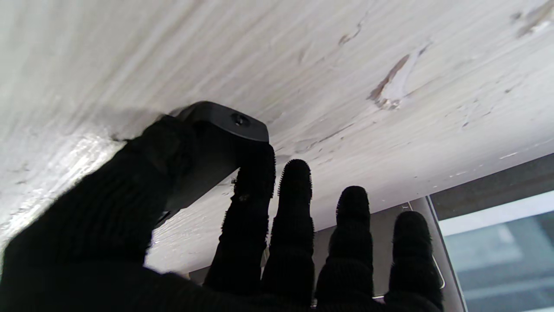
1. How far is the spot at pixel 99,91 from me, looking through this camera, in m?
0.082 metres.
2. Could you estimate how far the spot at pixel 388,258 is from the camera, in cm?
Looks like 45.0 centimetres.
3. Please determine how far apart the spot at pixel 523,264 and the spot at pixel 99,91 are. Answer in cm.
They're about 54.7 centimetres apart.
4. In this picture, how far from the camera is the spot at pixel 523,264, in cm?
It's 35.0 centimetres away.
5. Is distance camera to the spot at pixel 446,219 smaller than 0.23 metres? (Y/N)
N
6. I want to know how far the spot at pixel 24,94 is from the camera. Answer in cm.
7.6 centimetres.
